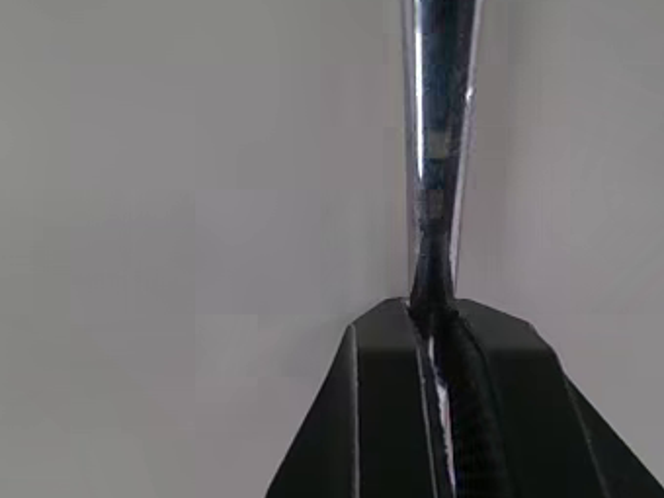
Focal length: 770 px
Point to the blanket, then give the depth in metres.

This photo doesn't show any blanket.

Report the depth value at the point at column 340, row 303.

~0.106 meters.

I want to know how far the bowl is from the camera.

This photo doesn't show any bowl.

If I'm looking through this camera, how far away is the thin handle?

~0.081 meters.

